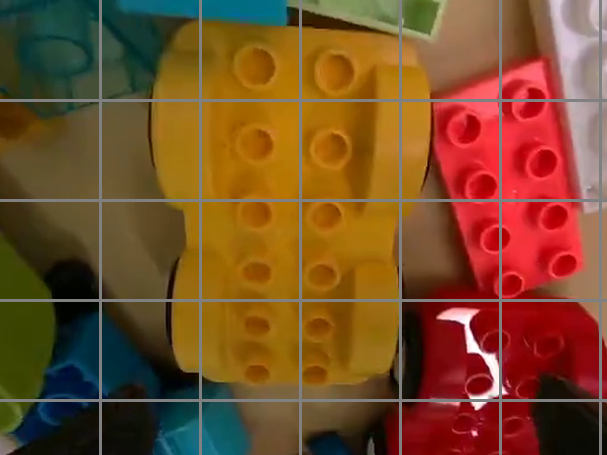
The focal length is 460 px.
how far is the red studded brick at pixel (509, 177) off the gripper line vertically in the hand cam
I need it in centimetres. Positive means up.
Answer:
+3.3
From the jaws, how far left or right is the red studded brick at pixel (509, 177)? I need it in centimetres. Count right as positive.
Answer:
+4.4
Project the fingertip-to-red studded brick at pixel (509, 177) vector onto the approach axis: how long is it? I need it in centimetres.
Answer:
4.7
